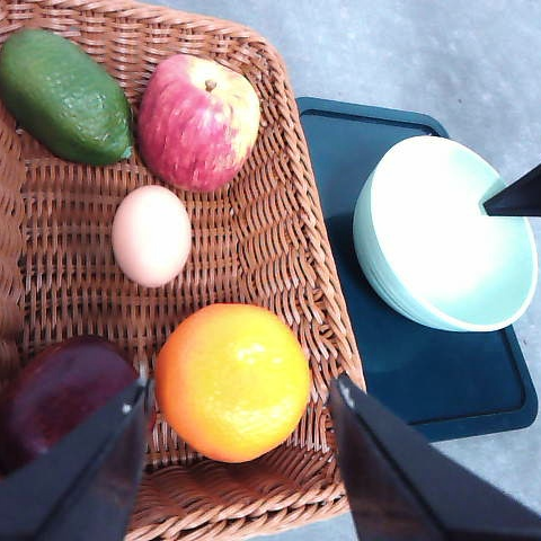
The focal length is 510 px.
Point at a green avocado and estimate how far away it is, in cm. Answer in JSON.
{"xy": [64, 95], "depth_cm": 27.3}
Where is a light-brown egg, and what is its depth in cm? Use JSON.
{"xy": [151, 236], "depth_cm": 27.0}
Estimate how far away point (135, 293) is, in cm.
29.7
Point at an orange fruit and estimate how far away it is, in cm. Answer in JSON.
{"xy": [232, 382], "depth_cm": 23.5}
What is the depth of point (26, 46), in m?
0.272
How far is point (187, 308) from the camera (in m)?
0.306
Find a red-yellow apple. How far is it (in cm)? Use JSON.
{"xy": [200, 118], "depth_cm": 27.7}
